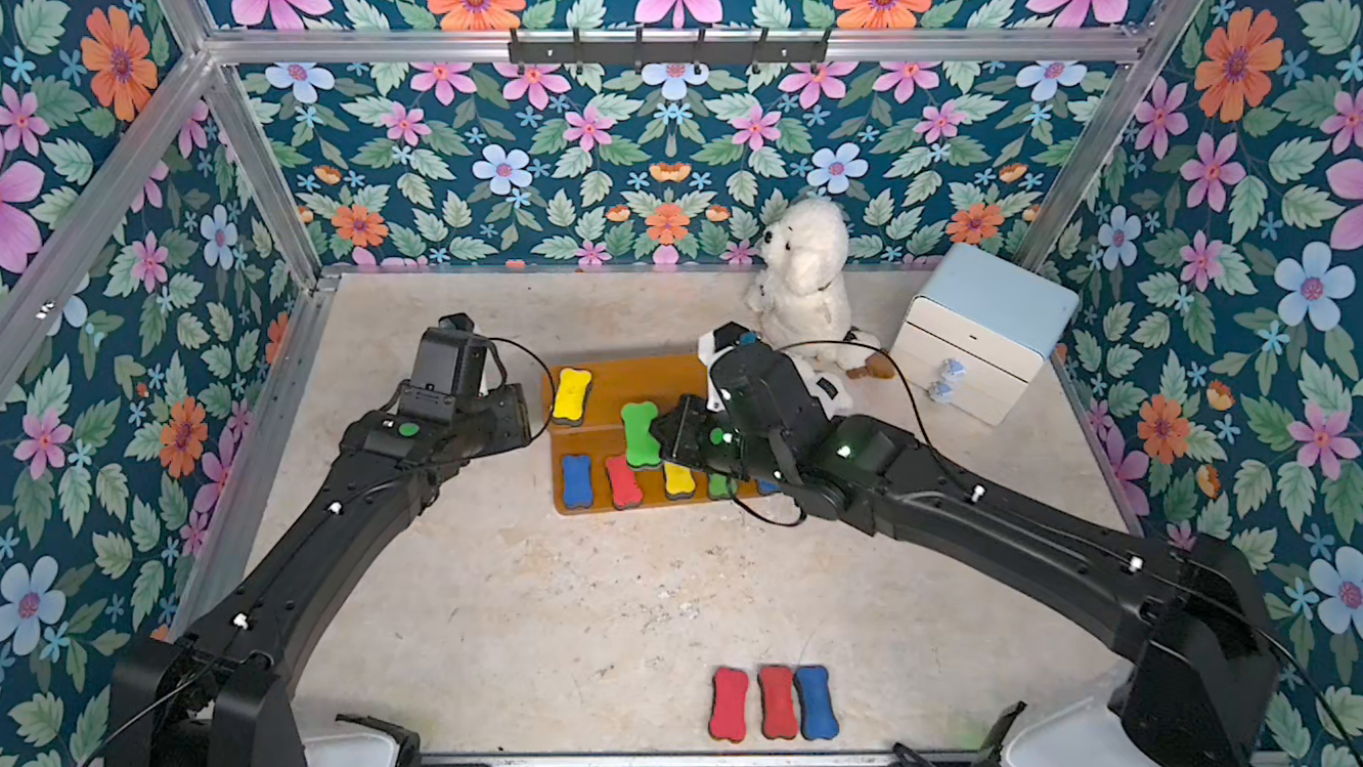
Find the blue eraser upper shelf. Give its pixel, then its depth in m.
(819, 718), 0.788 m
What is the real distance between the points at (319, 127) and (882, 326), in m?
0.892
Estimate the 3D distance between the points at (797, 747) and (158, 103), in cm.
101.0
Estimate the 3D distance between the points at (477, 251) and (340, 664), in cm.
65.2
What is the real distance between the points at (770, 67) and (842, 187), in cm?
24.8
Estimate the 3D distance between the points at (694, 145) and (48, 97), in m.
0.757
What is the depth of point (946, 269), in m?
1.013
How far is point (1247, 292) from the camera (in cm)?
83.2
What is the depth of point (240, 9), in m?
0.932
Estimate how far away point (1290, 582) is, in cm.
78.1
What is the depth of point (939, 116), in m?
1.057
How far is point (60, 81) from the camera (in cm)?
74.8
